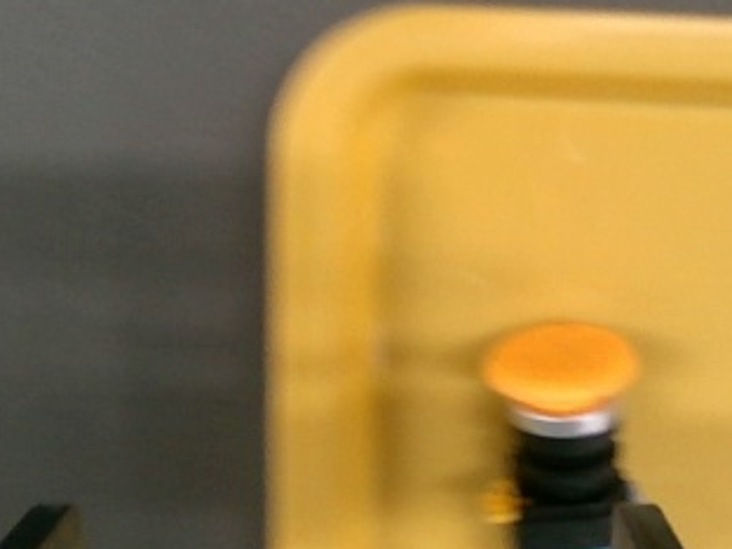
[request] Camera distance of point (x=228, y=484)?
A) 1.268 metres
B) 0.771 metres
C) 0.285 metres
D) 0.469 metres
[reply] C)
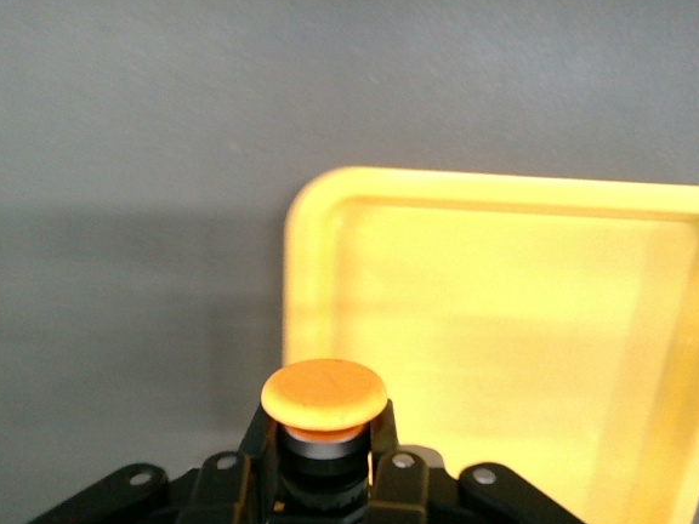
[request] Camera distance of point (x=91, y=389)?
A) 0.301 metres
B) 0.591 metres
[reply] A)
